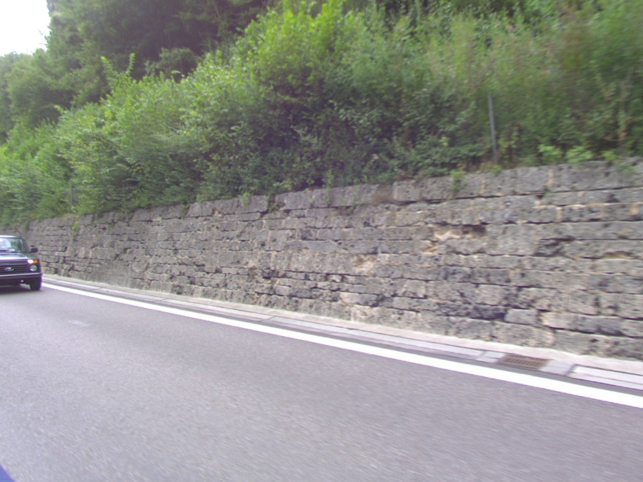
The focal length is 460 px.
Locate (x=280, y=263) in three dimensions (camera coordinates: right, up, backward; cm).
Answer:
(-78, -42, -899)

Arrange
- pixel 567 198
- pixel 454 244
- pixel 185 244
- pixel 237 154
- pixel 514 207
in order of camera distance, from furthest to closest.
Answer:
1. pixel 185 244
2. pixel 237 154
3. pixel 454 244
4. pixel 514 207
5. pixel 567 198

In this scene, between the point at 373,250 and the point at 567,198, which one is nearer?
the point at 567,198

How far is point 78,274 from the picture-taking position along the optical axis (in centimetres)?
1669

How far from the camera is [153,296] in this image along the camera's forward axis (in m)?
12.0

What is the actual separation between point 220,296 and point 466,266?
5698 mm

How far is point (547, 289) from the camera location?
5450 mm

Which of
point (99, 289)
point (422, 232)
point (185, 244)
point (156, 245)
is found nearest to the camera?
point (422, 232)

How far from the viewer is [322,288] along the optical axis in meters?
8.05

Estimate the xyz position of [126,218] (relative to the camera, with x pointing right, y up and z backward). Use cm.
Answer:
(-600, 69, -1464)

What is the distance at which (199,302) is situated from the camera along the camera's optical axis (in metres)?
10.5

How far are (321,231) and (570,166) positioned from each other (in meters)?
4.29

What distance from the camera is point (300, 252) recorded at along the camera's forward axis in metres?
8.64

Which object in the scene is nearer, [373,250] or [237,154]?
[373,250]

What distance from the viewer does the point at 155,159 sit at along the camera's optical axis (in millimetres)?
13343

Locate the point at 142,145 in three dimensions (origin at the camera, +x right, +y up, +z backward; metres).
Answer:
(-5.28, 2.74, -13.93)

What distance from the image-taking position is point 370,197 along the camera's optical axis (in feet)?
25.6

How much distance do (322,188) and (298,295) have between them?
7.29ft

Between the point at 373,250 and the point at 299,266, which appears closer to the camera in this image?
the point at 373,250

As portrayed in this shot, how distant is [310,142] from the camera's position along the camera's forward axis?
8948 millimetres

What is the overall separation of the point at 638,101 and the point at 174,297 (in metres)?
10.1

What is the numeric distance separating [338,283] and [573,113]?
14.1ft

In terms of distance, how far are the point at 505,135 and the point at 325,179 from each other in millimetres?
3559
